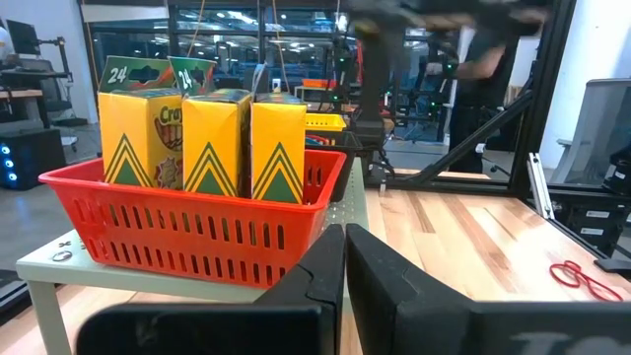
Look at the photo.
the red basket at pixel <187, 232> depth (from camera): 17 cm.
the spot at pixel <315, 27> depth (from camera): 444 cm.
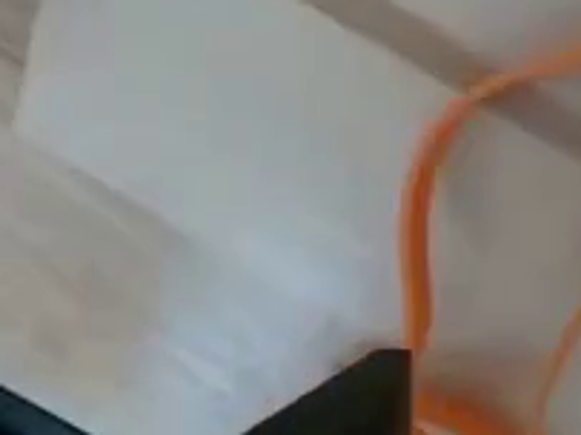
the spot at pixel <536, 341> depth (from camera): 14 cm.
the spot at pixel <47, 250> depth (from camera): 17 cm.
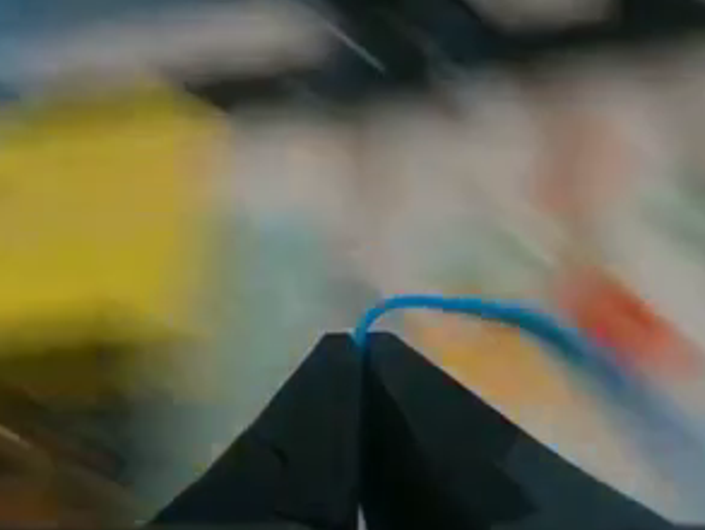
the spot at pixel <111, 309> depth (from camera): 23 cm.
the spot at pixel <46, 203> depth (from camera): 29 cm.
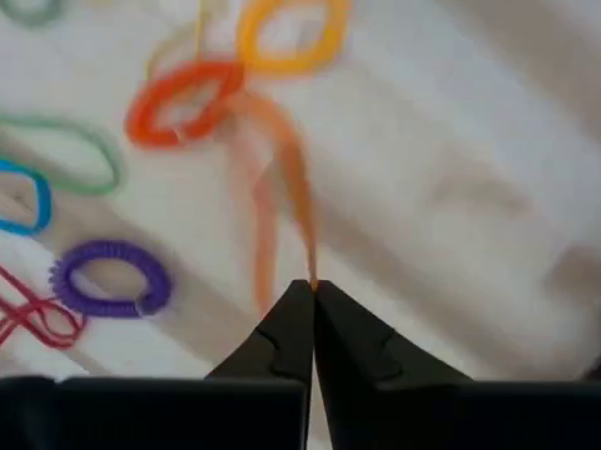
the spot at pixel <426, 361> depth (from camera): 6 cm.
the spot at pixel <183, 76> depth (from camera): 20 cm.
